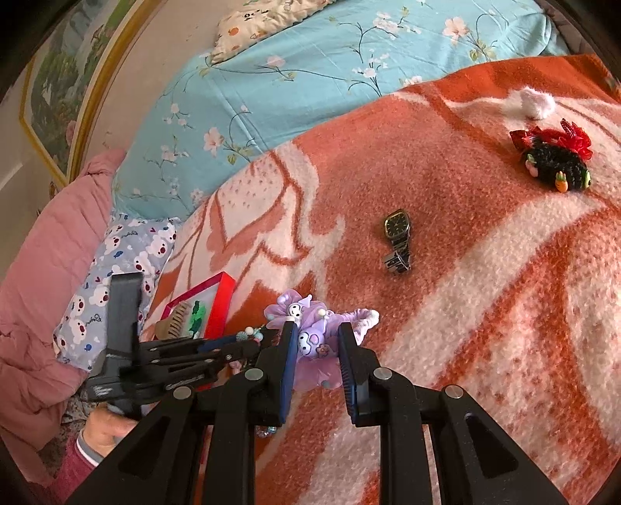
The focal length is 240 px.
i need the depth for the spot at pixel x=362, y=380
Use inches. Around 3.0 inches.
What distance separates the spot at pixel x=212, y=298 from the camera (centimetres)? Around 37.6 centimetres.
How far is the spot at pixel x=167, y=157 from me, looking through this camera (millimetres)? Around 485 millimetres.
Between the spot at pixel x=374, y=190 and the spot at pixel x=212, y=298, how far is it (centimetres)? Around 30.3 centimetres.
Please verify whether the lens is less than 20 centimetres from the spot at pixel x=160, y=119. Nope.
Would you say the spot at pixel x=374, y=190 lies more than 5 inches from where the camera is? Yep.
